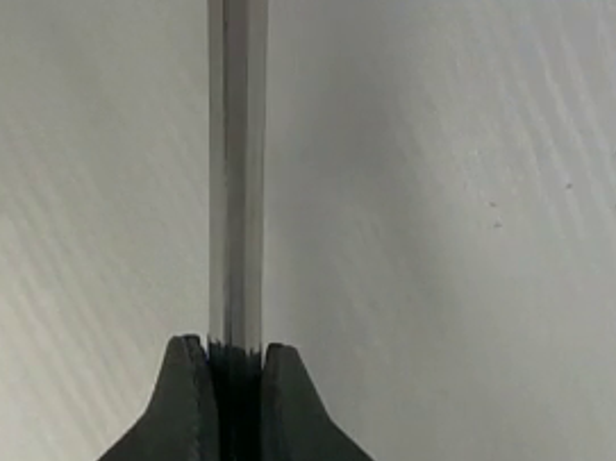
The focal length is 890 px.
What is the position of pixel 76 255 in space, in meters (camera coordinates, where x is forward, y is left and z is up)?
(0.182, 0.048, -0.005)

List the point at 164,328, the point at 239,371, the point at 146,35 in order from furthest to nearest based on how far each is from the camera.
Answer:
the point at 164,328, the point at 146,35, the point at 239,371

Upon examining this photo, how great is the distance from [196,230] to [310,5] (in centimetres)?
5.0

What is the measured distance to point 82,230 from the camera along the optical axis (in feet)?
0.592

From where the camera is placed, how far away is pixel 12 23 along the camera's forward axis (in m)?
0.166

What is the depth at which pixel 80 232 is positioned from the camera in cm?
18.1

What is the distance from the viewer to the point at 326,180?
0.587 feet

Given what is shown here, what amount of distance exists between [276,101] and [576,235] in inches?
2.65

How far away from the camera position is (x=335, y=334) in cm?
19.1

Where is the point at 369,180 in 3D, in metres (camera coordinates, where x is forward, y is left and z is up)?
(0.179, -0.012, 0.010)

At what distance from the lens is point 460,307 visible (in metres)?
0.190

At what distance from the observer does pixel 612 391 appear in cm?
19.9

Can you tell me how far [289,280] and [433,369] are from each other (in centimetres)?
3.8

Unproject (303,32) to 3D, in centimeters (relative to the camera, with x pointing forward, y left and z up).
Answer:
(16.9, 0.1, 3.7)

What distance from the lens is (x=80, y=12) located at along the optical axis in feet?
0.543

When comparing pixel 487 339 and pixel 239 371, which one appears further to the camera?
pixel 487 339

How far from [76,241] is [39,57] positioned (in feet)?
0.124

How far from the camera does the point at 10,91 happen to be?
0.558 ft

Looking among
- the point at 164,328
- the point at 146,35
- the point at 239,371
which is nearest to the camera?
the point at 239,371

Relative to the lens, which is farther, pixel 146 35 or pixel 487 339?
pixel 487 339

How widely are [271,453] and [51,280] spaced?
0.335 ft

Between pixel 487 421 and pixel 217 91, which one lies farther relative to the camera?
pixel 487 421

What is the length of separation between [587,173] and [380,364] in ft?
0.191
